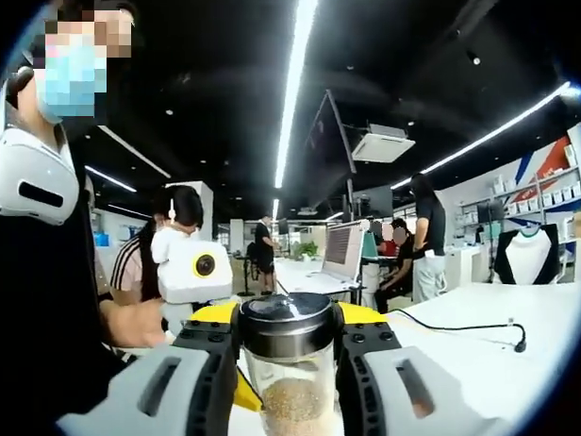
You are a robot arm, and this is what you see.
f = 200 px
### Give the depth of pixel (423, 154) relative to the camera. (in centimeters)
351.6 cm

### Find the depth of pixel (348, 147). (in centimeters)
59.9 cm

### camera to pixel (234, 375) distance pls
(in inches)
2.4 in

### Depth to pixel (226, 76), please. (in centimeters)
191.4 cm

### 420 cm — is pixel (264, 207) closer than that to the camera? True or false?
false

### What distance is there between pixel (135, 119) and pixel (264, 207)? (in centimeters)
456.4 cm

